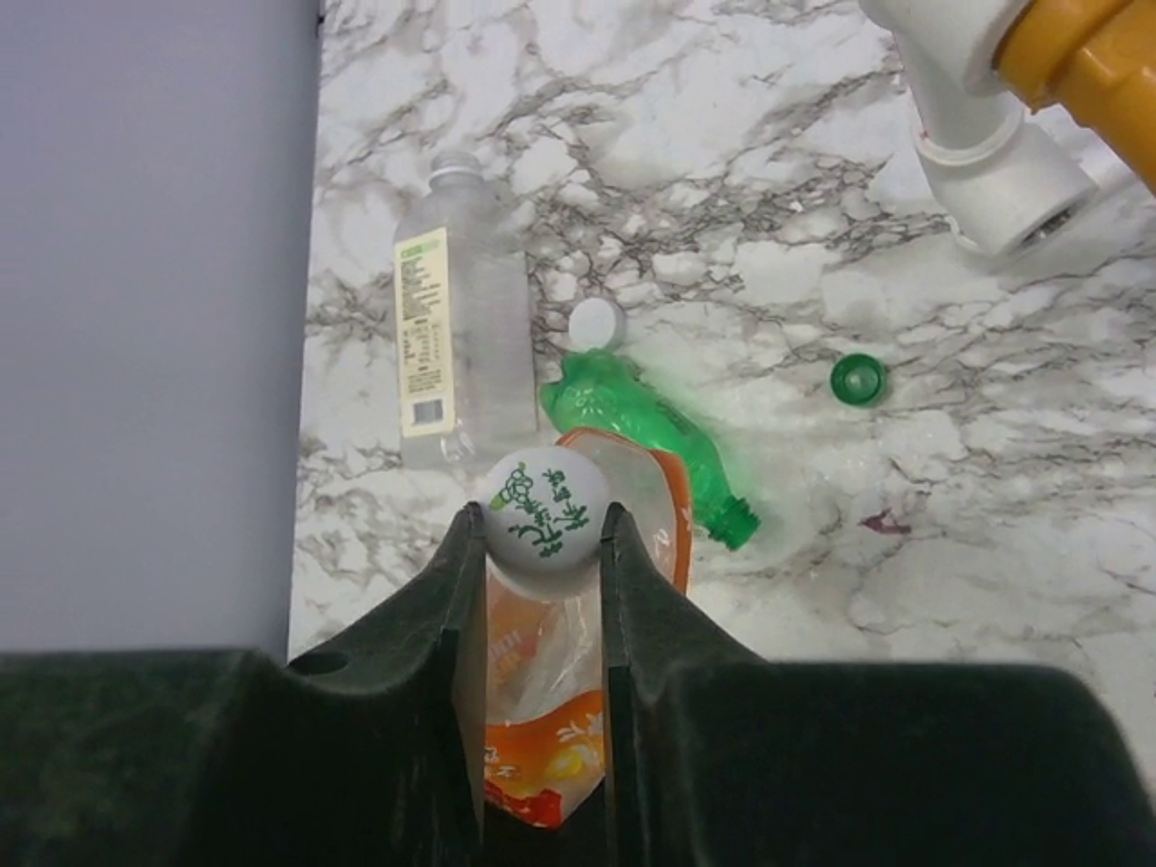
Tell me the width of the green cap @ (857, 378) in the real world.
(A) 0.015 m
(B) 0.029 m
(B)
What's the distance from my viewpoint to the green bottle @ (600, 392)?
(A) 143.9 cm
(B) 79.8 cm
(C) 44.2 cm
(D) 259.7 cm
(C)
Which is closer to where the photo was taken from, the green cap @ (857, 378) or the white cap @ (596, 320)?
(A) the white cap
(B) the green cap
(B)
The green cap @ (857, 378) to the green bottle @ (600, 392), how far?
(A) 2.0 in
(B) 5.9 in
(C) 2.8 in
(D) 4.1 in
(B)
